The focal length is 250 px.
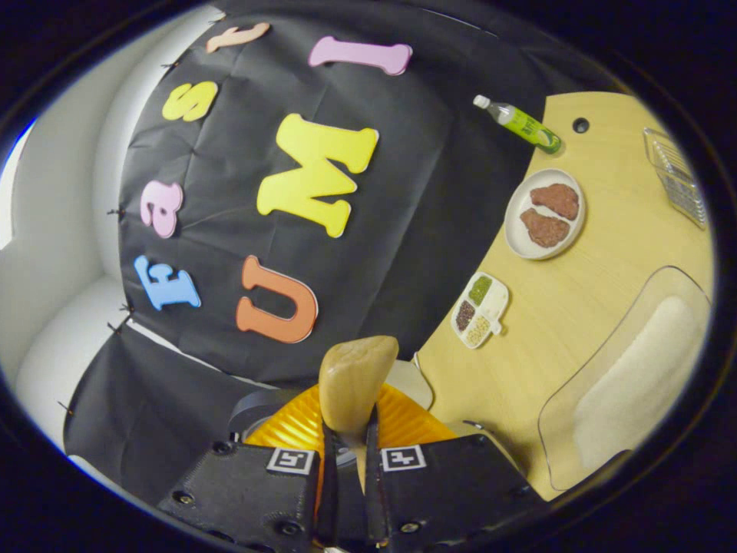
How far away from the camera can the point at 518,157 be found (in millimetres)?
537

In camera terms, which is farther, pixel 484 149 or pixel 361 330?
pixel 361 330

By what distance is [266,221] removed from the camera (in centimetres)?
67.2

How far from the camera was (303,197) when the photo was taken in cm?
64.1

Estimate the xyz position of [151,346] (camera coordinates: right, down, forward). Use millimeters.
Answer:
(-1071, 396, 826)

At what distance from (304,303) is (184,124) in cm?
86.9

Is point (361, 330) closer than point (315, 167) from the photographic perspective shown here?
No

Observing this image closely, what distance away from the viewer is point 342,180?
24.50 inches

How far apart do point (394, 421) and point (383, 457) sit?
30 millimetres

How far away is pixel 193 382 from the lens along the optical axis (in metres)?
0.793

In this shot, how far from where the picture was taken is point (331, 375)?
0.083 meters

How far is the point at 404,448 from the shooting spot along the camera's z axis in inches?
2.44

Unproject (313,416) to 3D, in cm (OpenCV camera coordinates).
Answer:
(-2.2, 6.8, 8.8)

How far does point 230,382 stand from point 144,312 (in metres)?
0.582

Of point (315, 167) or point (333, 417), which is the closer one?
point (333, 417)

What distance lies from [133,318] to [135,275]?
31.9 centimetres

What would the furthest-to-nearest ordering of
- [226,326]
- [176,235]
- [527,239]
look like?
[226,326] > [176,235] > [527,239]

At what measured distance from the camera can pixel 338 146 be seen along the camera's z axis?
58.1 centimetres

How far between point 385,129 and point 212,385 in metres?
1.257

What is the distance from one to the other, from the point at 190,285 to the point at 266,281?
34.2cm

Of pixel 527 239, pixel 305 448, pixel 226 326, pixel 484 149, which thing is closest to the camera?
pixel 305 448

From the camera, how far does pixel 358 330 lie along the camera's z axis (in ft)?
2.574

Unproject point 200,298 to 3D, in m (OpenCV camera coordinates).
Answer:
(-0.623, 0.091, 0.765)
